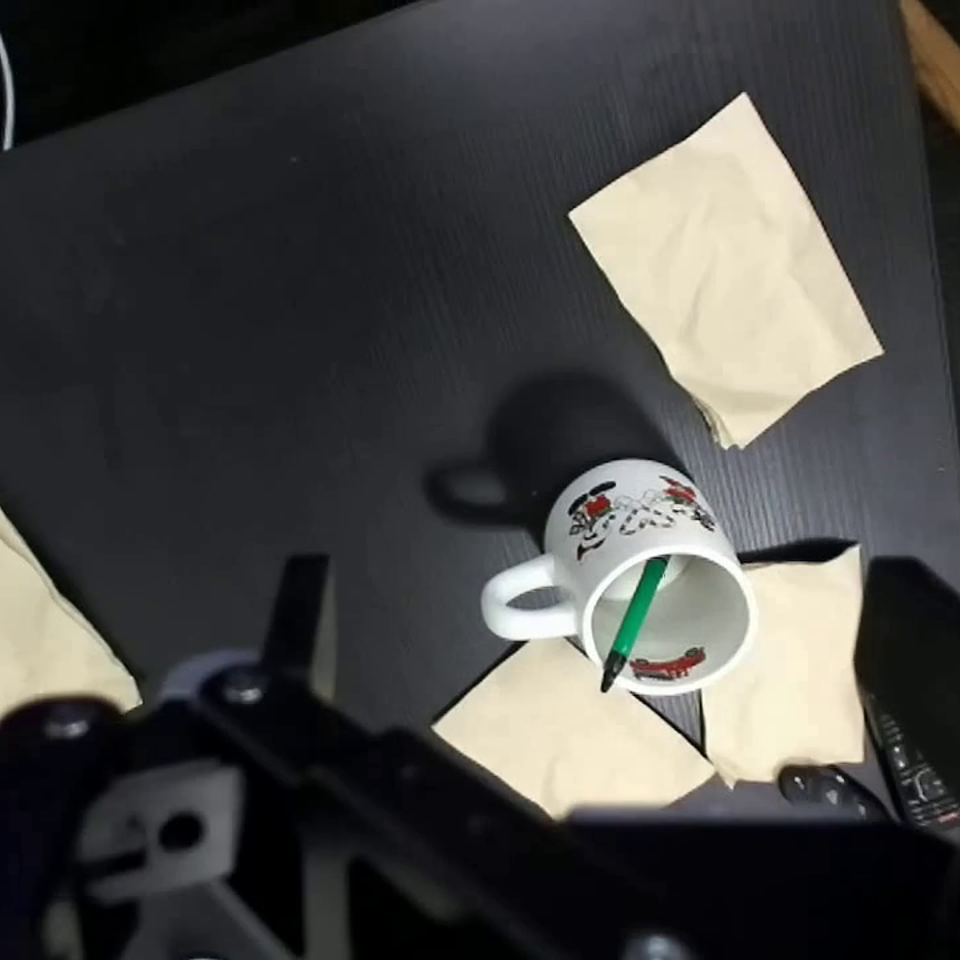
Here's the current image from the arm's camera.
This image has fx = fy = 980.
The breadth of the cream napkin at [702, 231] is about 4.1 in.
